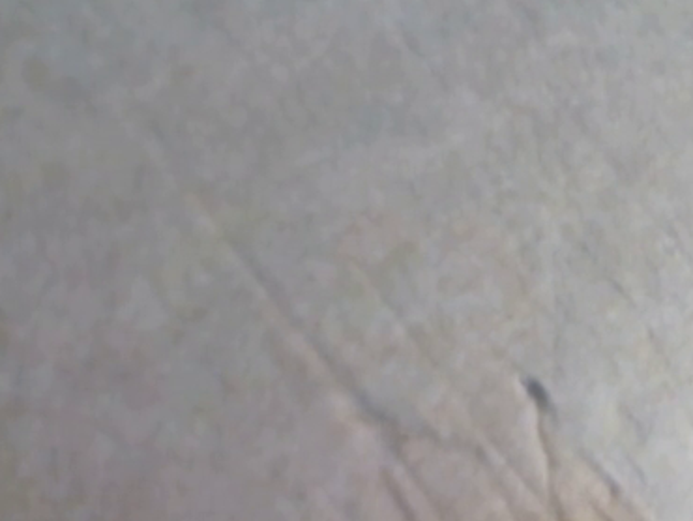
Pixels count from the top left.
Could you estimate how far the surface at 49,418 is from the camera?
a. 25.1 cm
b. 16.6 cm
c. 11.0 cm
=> c
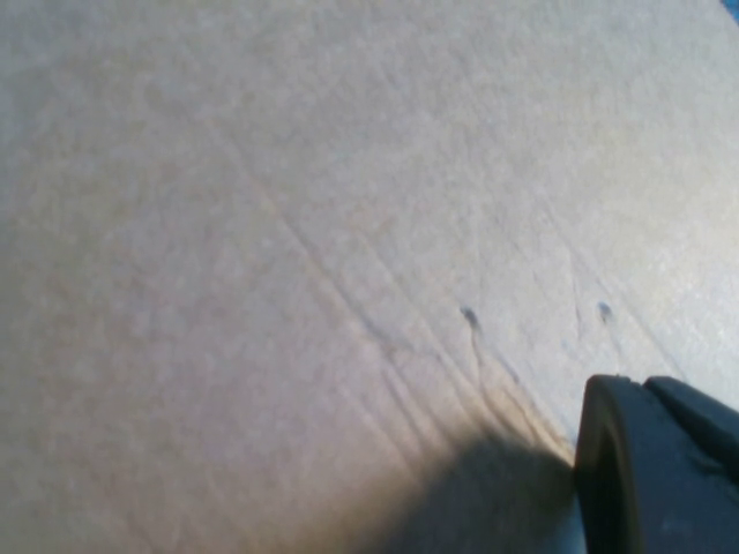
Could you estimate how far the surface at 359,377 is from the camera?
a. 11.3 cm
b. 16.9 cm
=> a
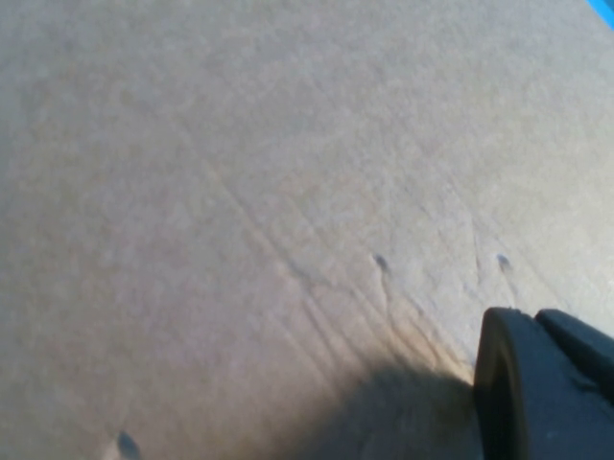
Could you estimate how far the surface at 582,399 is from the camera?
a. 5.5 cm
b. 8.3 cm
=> b
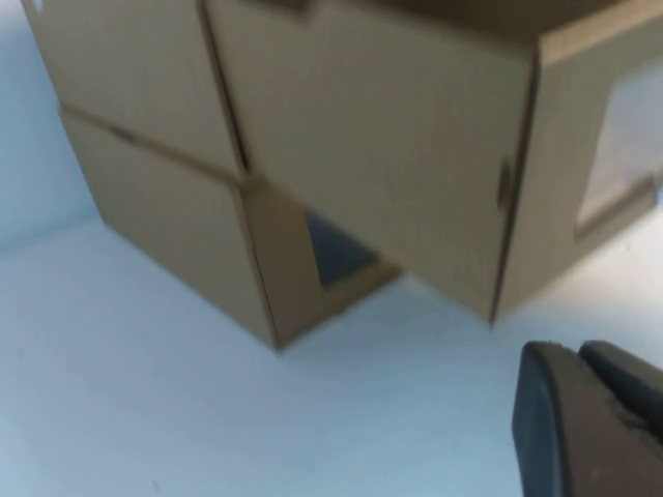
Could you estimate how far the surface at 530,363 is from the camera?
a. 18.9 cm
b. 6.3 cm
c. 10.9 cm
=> c
